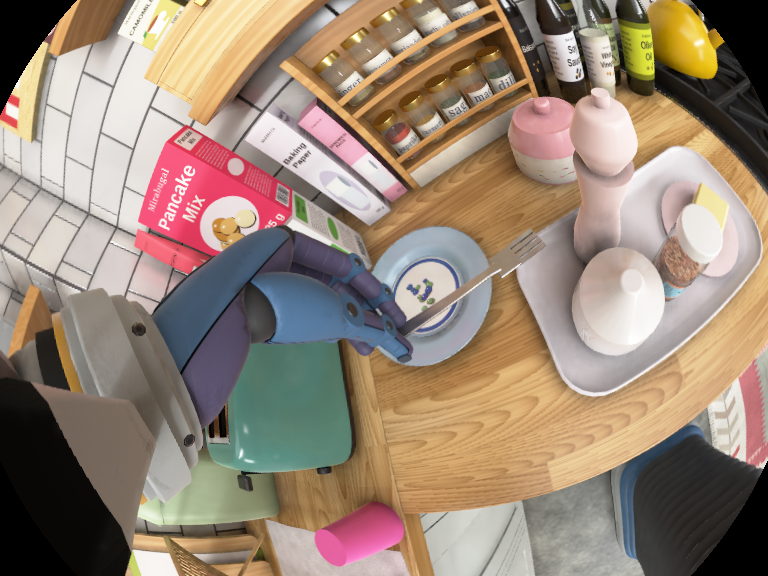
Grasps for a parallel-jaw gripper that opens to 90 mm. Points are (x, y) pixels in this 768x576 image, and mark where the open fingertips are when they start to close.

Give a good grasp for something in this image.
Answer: [[333, 513], [368, 563]]

